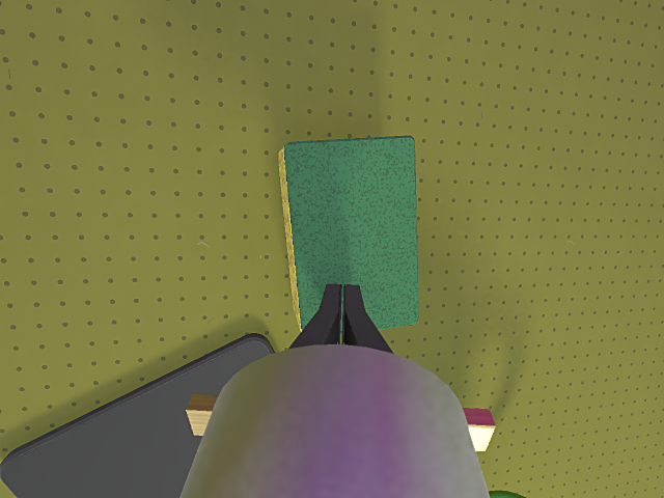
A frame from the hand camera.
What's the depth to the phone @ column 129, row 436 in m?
0.18 meters

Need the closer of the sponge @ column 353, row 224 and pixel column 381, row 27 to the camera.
The sponge @ column 353, row 224

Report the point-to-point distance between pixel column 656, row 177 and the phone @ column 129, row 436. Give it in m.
0.36 meters

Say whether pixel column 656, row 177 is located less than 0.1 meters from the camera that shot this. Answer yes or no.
No

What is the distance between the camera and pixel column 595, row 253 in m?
0.23 meters

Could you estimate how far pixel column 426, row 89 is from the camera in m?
0.19 meters

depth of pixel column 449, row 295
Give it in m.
0.21 meters

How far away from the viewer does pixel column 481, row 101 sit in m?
0.20 meters

